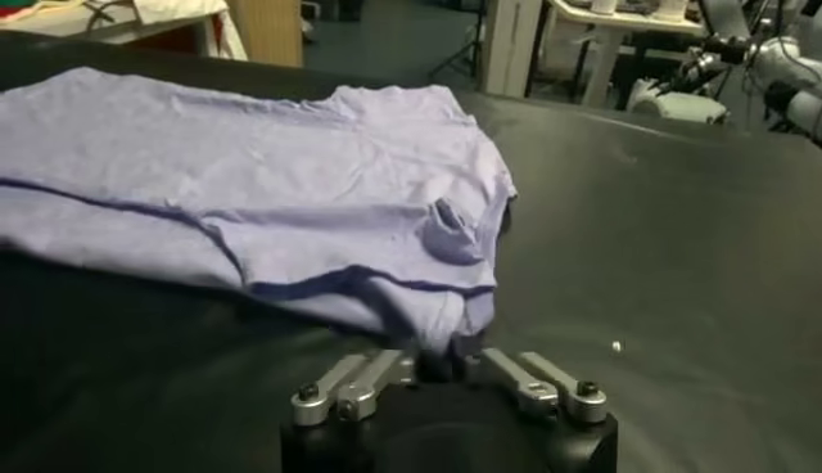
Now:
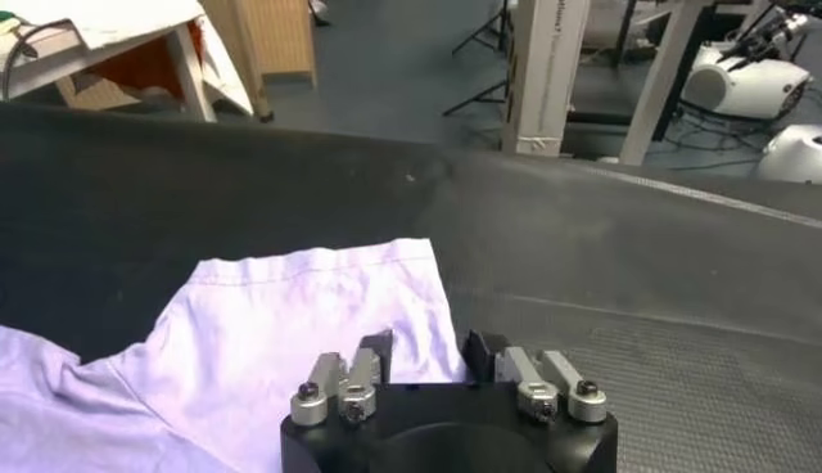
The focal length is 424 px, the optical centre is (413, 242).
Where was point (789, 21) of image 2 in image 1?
[700, 59]
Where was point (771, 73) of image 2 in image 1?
[695, 105]
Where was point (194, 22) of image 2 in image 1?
[218, 16]
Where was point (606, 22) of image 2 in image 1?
[563, 58]
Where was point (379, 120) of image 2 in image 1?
hidden
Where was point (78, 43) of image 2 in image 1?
[135, 18]
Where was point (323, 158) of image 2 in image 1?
[346, 84]
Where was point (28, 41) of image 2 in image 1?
[104, 11]
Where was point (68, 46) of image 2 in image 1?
[128, 20]
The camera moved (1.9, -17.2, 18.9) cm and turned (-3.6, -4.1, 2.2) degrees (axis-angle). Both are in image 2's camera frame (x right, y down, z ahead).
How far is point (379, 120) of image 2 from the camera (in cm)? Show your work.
Same point in image 1: hidden, so can't triangulate
Estimated depth ≈ 219.2 cm
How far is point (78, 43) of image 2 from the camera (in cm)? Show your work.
Same point in image 1: (135, 18)
Lens distortion: small
Corrected for the turn = (135, 18) rotated by (3.6, 4.1, -2.2) degrees = (159, 4)
Disparity in x = 159 − 78 = 81 px
Pixels from centre = 159 − 413 = -254 px
Depth = (focal length × move right − pixels from centre × move ahead) ÷ disparity = (424 × 1.9 − (-254) × 18.9) ÷ 81 = (805.6 − (-4800.6)) ÷ 81 = 5606.2 ÷ 81 = 69.2 cm
